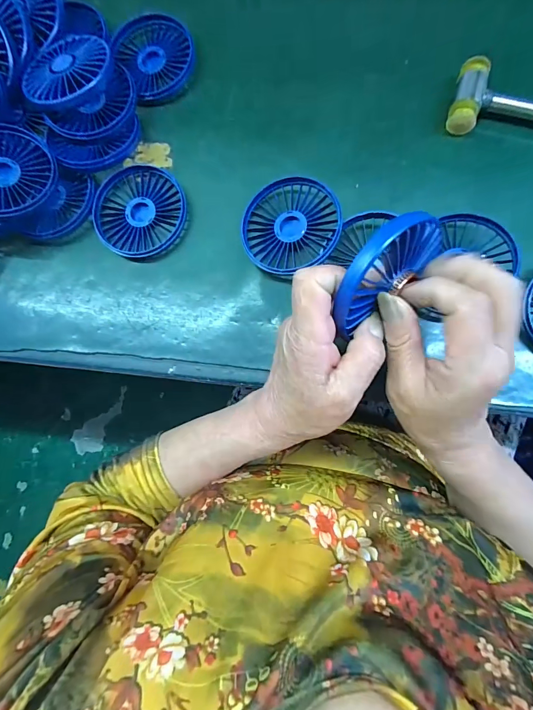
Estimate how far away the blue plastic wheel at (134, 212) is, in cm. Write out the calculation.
Edge pixels: (92, 212), (187, 212)
True size: about 9.1 cm
Size in pixels = 187 - 92 = 95 px
Focal length: about 360 px
Distance = focal length * true size / size in pixels = 360 * 9.1 / 95 = 34.5 cm
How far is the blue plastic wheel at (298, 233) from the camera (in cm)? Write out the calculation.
Edge pixels: (290, 177), (290, 277)
True size: about 9.0 cm
Size in pixels = 277 - 177 = 100 px
Distance = focal length * true size / size in pixels = 360 * 9.0 / 100 = 32.4 cm
